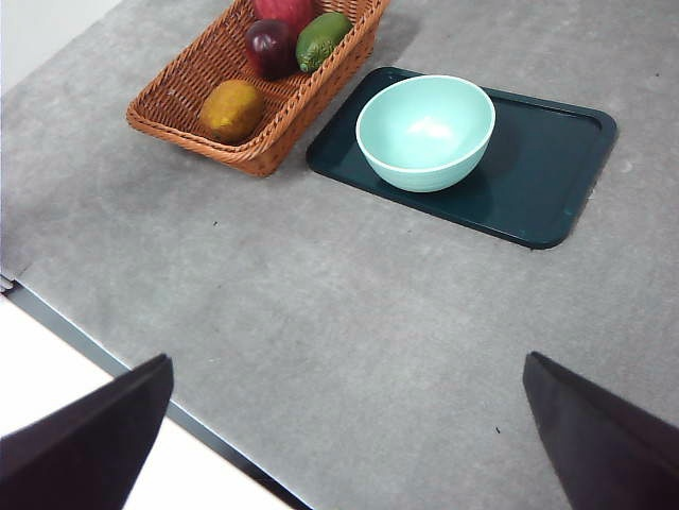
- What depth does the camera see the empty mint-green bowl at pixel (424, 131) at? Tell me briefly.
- 0.471 m.
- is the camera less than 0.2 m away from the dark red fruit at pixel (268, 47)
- No.
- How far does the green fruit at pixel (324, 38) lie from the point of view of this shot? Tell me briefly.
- 0.517 m, roughly.
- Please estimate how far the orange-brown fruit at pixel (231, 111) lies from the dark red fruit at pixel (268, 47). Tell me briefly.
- Roughly 0.096 m.
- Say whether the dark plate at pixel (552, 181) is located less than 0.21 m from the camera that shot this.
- No.
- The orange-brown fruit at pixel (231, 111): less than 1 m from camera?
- Yes.
